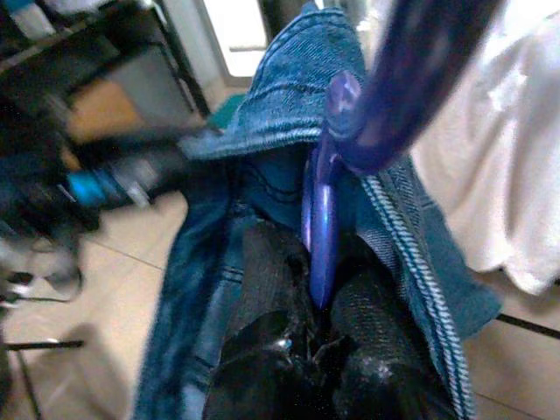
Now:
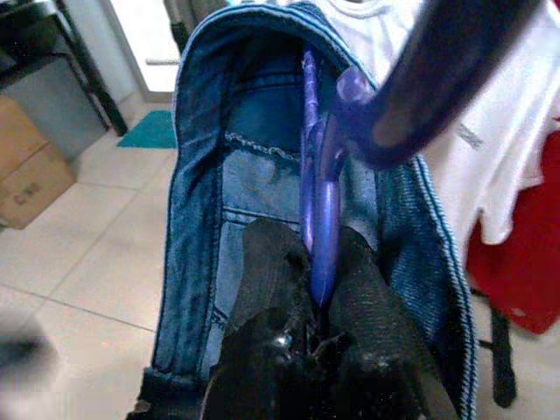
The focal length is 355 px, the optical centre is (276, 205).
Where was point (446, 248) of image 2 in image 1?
moved
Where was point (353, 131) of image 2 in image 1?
on the gripper
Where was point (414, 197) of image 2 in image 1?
on the gripper
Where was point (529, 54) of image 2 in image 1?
out of view
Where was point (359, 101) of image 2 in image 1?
on the gripper
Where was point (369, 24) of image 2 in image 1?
out of view
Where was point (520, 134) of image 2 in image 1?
out of view
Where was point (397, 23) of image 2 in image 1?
out of view
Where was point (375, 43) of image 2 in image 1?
out of view
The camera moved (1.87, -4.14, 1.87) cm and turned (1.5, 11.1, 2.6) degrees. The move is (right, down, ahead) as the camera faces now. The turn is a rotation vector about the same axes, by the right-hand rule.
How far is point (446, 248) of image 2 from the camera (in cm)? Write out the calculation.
In image 1: it moved, so can't triangulate
Depth by eye ≈ 8.9 cm
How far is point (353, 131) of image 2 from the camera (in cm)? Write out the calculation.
In image 1: it moves with the camera, so can't triangulate
Depth by eye ≈ 7.0 cm
